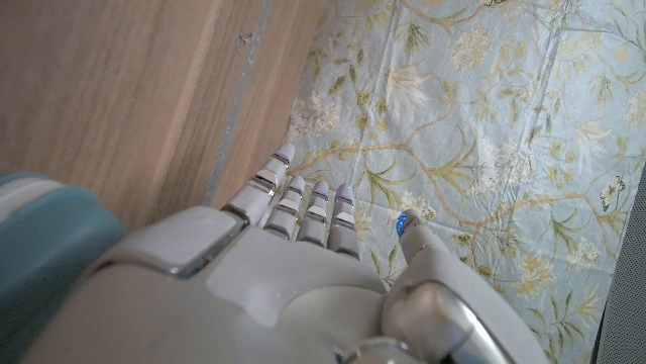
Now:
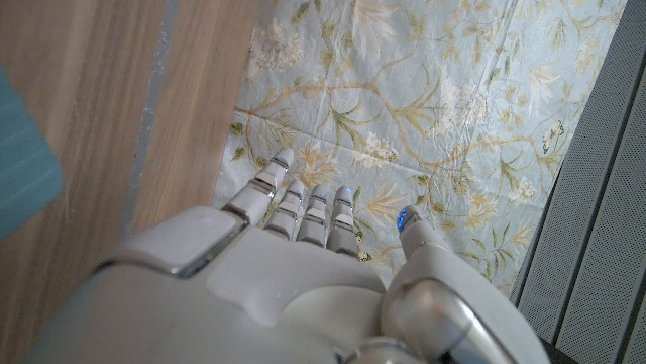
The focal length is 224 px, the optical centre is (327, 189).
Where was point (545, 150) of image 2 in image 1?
[605, 207]
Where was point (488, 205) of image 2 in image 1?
[543, 270]
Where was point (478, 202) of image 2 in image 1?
[531, 266]
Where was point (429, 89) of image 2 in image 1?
[466, 149]
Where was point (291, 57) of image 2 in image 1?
[328, 123]
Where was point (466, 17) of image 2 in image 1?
[499, 81]
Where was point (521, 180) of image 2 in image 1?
[580, 241]
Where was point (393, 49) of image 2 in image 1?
[426, 112]
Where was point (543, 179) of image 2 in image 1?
[607, 240]
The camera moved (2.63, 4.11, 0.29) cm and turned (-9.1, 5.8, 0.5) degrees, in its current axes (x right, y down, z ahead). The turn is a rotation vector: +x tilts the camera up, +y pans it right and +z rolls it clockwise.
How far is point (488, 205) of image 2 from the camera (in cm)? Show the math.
Same point in image 1: (543, 270)
Lens distortion: small, but non-square pixels can throw off triangulation
Depth by eye ~ 58.0 cm
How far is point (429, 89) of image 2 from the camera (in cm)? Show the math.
Same point in image 1: (466, 149)
Lens distortion: small, but non-square pixels can throw off triangulation
Depth by eye ~ 49.0 cm
